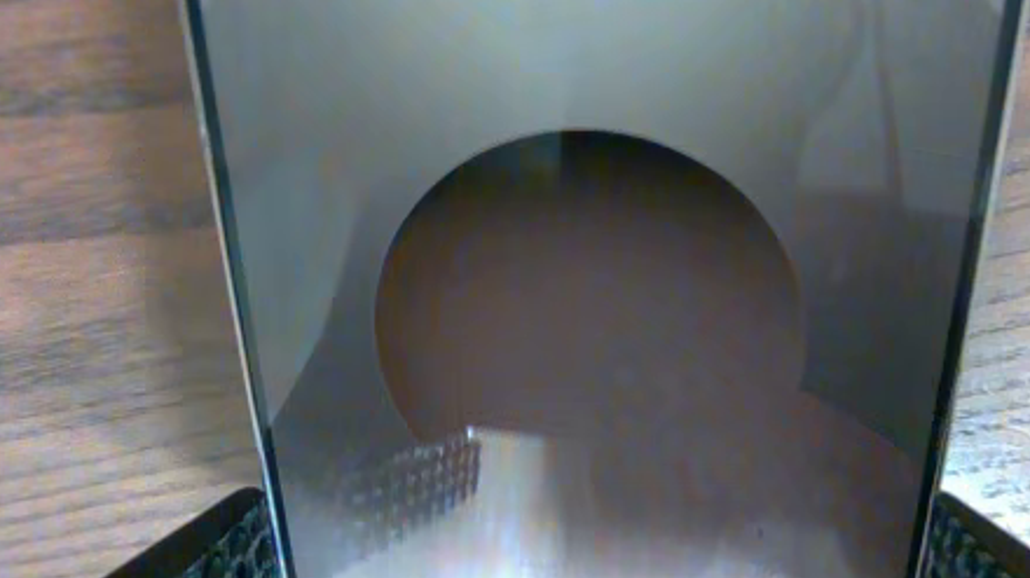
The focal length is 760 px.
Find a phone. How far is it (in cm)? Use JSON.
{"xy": [602, 78], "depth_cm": 8.3}
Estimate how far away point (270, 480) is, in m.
0.098
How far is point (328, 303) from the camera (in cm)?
9.0
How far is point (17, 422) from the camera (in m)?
0.102
